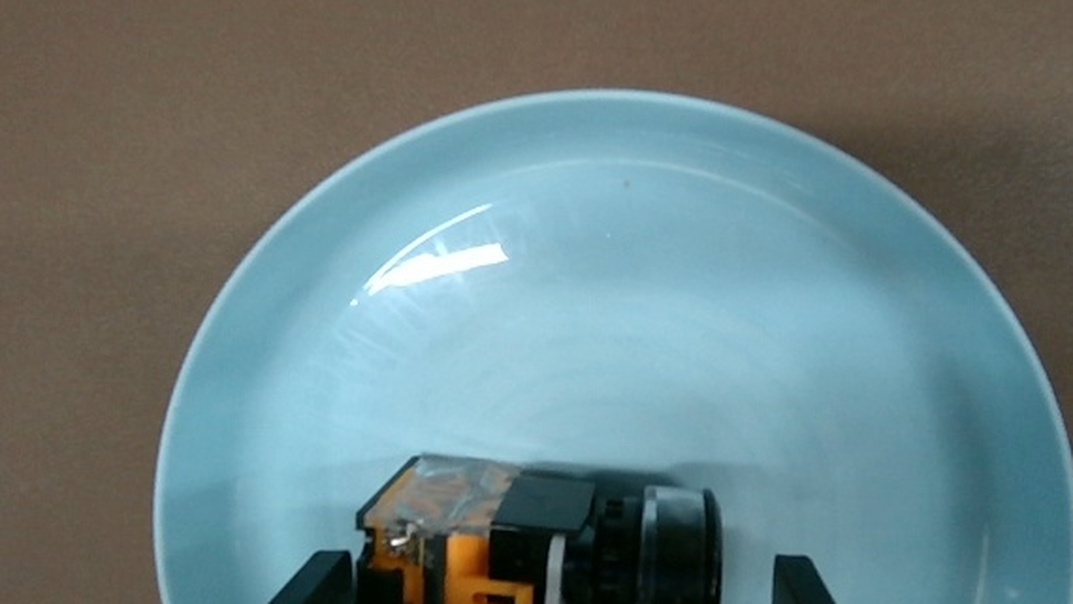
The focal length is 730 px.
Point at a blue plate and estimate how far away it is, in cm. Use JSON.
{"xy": [654, 283], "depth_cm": 15.1}
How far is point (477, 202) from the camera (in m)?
0.150
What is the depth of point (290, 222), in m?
0.141
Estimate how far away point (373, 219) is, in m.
0.147
